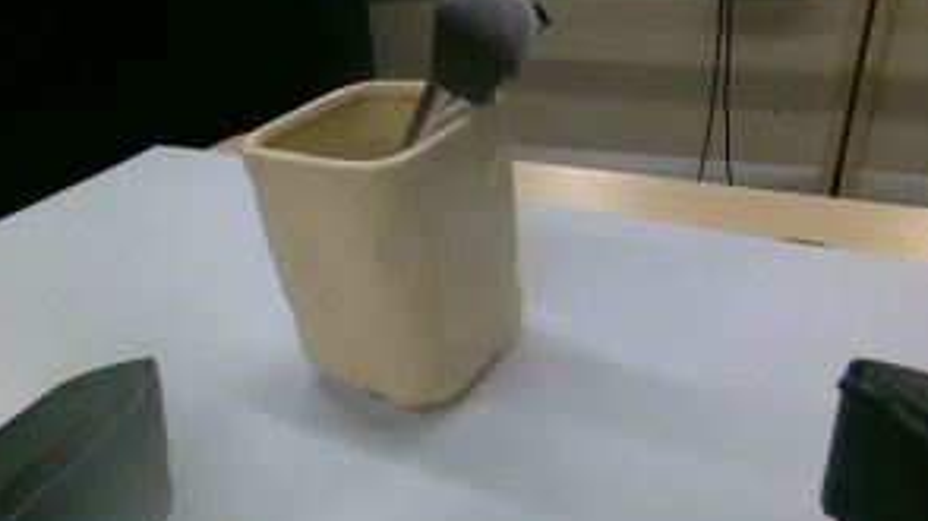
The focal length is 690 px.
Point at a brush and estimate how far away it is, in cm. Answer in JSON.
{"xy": [468, 42], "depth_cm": 22.6}
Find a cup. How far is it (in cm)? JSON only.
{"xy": [389, 241], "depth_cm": 22.9}
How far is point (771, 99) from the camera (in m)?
1.310
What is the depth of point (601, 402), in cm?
27.0
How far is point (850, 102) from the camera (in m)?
1.247
